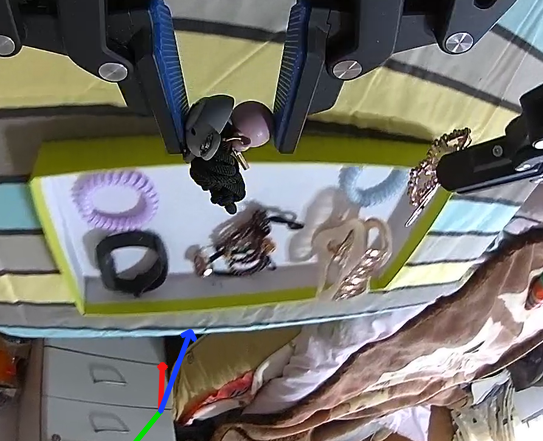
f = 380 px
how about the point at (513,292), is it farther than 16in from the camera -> Yes
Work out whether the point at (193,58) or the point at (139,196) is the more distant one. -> The point at (139,196)
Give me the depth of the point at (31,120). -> 6.8in
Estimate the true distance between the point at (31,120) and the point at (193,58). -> 3.8in
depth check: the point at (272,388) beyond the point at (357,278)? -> Yes
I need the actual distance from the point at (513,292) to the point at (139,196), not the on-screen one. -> 33.3in
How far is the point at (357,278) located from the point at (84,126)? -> 8.7in
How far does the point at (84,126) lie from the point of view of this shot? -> 7.3in
